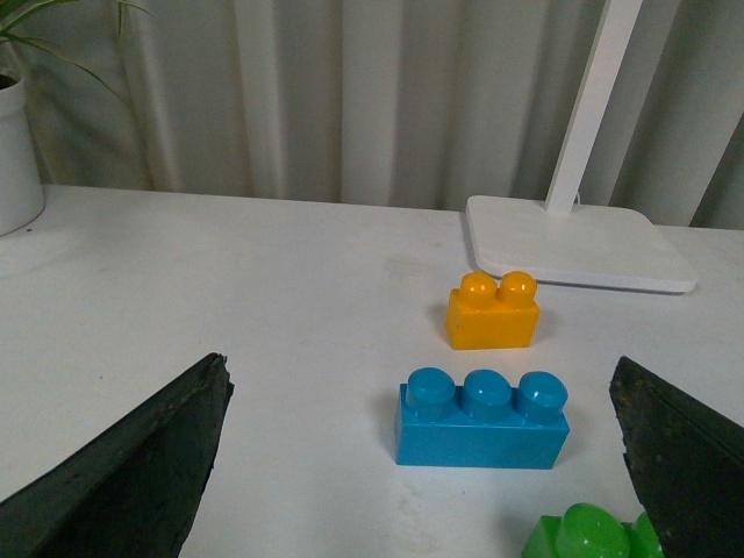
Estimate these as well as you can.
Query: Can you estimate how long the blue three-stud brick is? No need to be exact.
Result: 4 inches
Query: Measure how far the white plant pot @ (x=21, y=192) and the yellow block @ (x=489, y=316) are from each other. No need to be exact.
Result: 20 inches
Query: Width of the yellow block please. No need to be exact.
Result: 3 inches
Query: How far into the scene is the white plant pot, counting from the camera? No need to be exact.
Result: 19 inches
